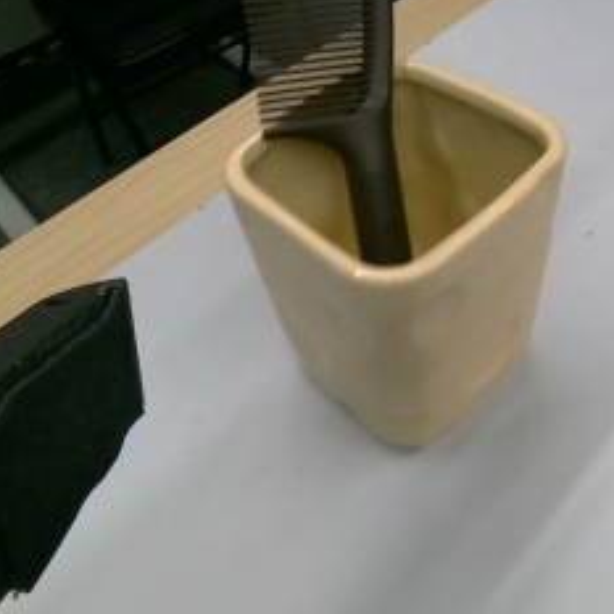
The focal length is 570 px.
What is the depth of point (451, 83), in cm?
18.7
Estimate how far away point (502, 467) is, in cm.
21.9
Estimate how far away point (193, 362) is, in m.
0.264
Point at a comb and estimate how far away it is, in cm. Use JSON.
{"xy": [320, 25], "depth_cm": 17.2}
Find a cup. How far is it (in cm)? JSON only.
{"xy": [409, 333], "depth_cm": 15.4}
